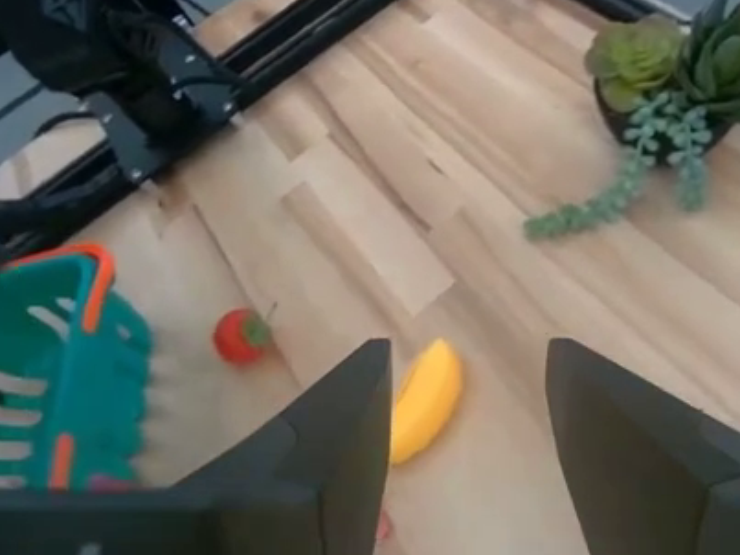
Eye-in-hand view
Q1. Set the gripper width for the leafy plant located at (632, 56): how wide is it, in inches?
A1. Approximately 2.5 inches.

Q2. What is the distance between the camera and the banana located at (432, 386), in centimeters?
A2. The banana located at (432, 386) sits about 36.8 centimeters away.

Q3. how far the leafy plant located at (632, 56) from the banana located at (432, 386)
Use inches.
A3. roughly 9.8 inches

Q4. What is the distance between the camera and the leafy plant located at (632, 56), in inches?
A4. It's about 15.3 inches away.

